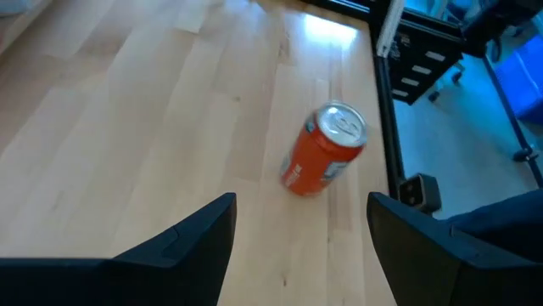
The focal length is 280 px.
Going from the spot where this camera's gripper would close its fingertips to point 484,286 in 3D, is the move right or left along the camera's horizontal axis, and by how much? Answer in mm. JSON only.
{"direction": "right", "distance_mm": 31}

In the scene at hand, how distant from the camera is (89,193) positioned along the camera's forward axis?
296 mm

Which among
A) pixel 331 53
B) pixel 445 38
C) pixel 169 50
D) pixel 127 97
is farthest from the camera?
pixel 445 38

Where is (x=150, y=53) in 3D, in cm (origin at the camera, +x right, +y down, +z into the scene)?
(-18.6, -15.3, 41.1)

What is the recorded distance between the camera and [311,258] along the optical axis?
1.058 ft

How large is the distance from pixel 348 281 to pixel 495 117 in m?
2.39

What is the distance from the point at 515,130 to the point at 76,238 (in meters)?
2.68

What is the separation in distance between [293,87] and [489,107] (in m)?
2.33

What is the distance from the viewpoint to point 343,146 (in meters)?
0.26

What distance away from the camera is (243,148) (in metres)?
0.37

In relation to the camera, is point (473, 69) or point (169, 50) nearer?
point (169, 50)

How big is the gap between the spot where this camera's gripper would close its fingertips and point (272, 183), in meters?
0.25

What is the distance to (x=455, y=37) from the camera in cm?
62.8

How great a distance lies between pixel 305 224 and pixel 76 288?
1.047 feet

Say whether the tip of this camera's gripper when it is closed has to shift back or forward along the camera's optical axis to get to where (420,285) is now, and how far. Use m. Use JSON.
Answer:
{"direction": "back", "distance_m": 0.038}

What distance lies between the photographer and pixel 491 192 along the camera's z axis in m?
1.65

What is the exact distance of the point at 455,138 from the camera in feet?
5.95

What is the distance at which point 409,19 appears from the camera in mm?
622

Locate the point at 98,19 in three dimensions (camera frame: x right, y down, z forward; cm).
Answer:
(-27.1, -21.1, 42.0)

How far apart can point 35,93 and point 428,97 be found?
217.3 cm

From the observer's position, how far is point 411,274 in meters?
0.08

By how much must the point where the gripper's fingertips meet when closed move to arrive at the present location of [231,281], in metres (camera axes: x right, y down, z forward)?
(-0.055, 0.114, 0.180)

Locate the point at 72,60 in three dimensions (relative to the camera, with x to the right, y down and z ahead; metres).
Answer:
(-0.276, -0.130, 0.372)

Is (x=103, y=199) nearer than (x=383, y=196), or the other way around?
(x=383, y=196)

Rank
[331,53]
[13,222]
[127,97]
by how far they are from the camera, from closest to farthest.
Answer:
[13,222] < [127,97] < [331,53]

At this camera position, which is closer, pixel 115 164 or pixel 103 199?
pixel 103 199

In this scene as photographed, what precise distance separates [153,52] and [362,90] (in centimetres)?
35.3
